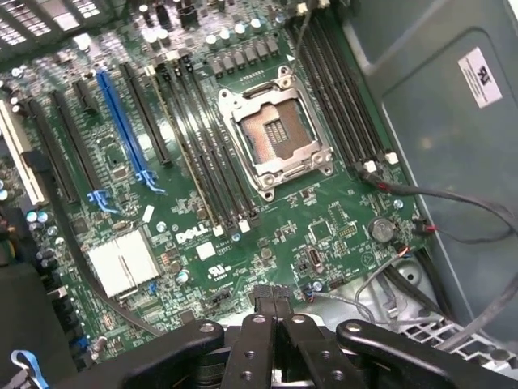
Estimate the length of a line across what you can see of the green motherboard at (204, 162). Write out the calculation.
Real span: about 27.9 cm
Opposite edges: (68, 216), (370, 97)
Span in pixels = sqrt((370 - 68)^2 + (216 - 97)^2) = 325 px
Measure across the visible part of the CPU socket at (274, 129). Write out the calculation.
Real span: about 8.5 cm
Opposite edges: (256, 86), (295, 177)
Span in pixels = sqrt((295 - 256)^2 + (177 - 86)^2) = 99 px
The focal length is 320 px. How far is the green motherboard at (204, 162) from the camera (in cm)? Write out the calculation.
Distance = focal length * real span / span in pixels = 320 * 27.9 / 325 = 27.5 cm
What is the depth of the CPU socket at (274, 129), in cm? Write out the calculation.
Distance = focal length * real span / span in pixels = 320 * 8.5 / 99 = 27.5 cm
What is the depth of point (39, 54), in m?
0.265
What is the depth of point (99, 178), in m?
0.265
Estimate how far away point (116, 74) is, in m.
0.268
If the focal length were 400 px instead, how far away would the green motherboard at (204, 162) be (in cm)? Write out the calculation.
Distance = focal length * real span / span in pixels = 400 * 27.9 / 325 = 34.3 cm
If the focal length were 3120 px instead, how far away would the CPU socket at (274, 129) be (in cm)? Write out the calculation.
Distance = focal length * real span / span in pixels = 3120 * 8.5 / 99 = 267.9 cm
